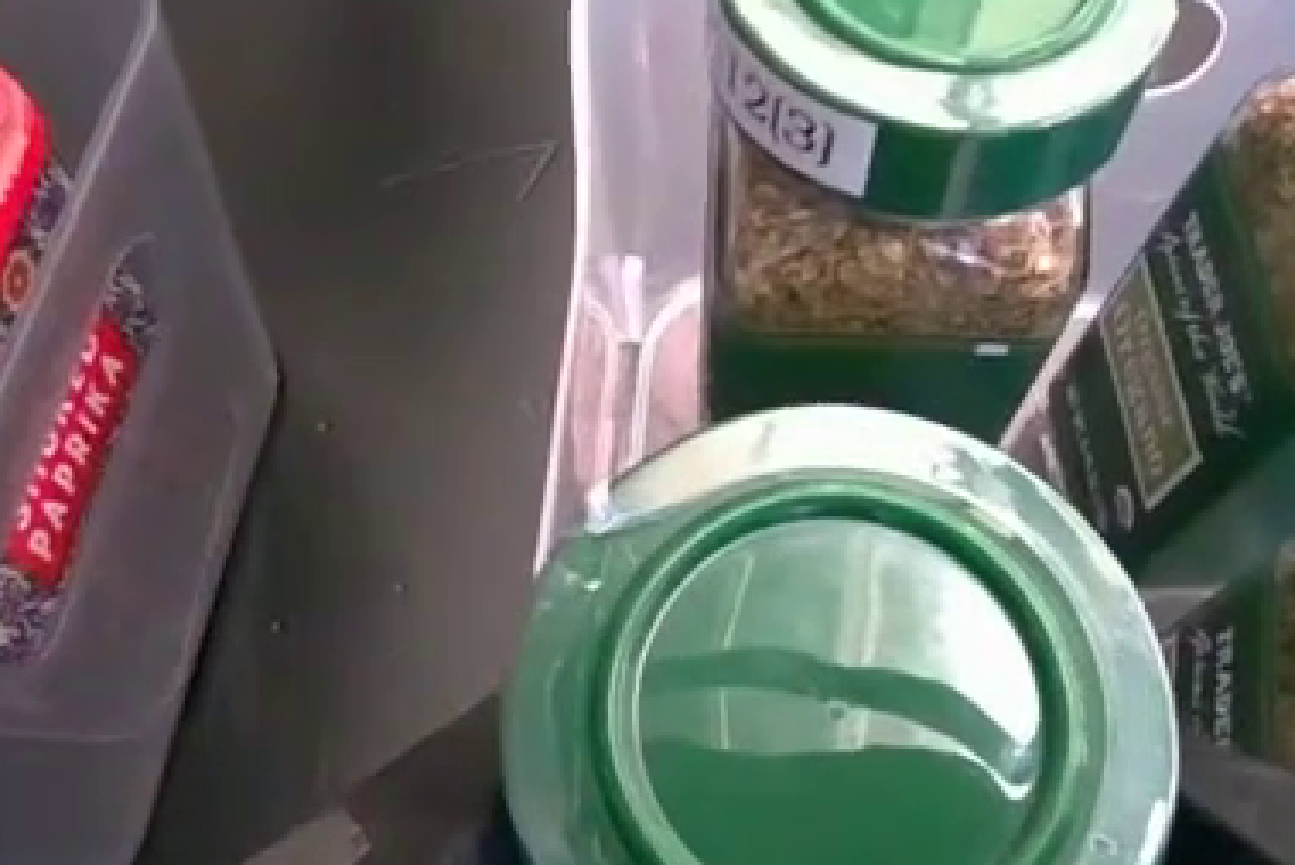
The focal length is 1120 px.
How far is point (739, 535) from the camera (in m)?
0.076
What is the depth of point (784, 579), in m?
0.075
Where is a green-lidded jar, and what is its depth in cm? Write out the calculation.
Location: (842, 767)
Endpoints: (523, 646), (1164, 841)
Size in pixels = sqrt((1164 - 523)**2 + (841 - 646)**2) = 670 px
True size ~ 4.4 cm
Distance = focal length * true size / size in pixels = 1120 * 4.4 / 670 = 7.4 cm
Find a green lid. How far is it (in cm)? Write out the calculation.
Location: (941, 25)
Endpoints: (715, 59), (1153, 59)
Size in pixels = 1153 - 715 = 438 px
True size ~ 4.2 cm
Distance = focal length * true size / size in pixels = 1120 * 4.2 / 438 = 10.7 cm
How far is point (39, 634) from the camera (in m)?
0.141
